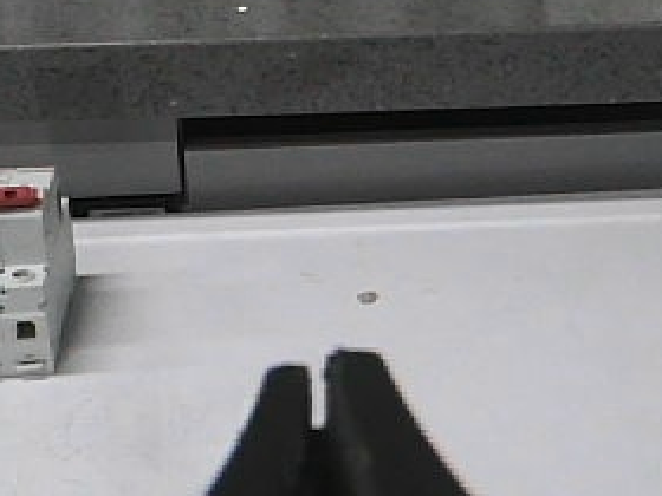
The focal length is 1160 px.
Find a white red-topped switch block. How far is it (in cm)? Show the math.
Pixel: (13, 227)
Endpoints: (13, 168), (13, 376)
Size in the image = 376 - 168 = 208 px
True size ≈ 8.2 cm
Distance = focal length × true size / size in the image = 1160 × 8.2 / 208 = 45.7 cm
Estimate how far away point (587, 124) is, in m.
0.603
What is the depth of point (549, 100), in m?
0.570
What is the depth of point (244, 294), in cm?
51.8
